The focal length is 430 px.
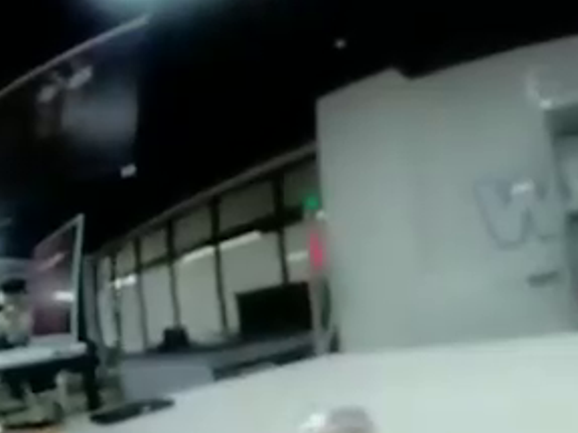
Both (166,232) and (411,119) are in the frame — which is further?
(166,232)

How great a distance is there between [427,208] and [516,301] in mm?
891

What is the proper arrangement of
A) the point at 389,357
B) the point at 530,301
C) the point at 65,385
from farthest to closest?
the point at 65,385
the point at 530,301
the point at 389,357

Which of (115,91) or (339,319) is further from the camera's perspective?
(339,319)

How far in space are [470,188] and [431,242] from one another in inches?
18.29

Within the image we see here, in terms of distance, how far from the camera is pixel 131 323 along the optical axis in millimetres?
5228

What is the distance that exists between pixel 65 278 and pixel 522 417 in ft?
2.647

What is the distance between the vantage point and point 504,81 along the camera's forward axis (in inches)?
103.86

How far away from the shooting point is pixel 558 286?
2.234 meters

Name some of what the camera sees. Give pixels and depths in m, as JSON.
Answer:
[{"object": "bag", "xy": [341, 423], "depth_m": 0.423}]

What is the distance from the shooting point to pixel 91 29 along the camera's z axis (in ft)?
7.810

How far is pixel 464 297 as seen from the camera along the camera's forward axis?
2.613 m

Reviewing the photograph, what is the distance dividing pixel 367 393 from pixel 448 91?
2.770 m

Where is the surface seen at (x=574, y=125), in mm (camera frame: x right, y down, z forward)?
(1613, -603, 2061)

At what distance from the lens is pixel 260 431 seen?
498 mm

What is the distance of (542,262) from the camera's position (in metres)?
2.324

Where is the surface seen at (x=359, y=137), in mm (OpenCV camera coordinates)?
(500, -585, 3106)

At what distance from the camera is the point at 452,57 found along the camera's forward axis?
2799mm
